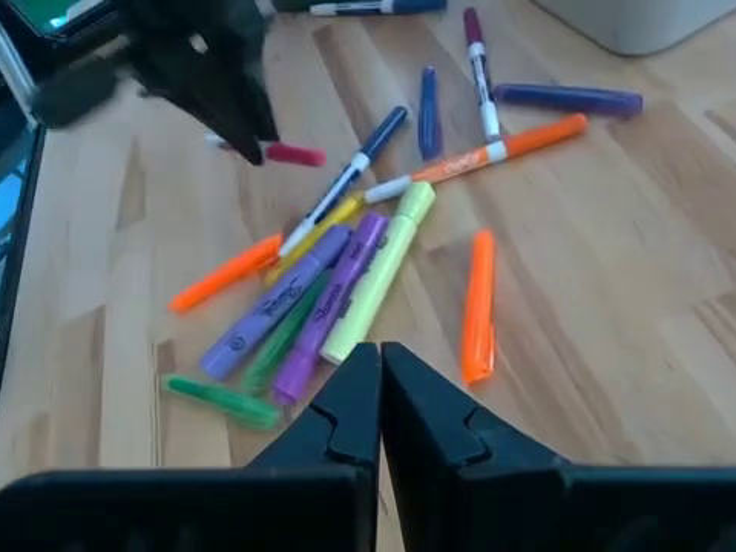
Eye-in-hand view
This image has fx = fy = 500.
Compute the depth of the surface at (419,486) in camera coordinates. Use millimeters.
74 mm

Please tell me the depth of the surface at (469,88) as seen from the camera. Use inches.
13.8 in

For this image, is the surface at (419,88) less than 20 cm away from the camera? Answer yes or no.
no

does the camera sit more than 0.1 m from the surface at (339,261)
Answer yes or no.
yes

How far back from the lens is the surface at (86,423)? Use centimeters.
30.7 cm

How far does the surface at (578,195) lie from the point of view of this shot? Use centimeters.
28.0 cm

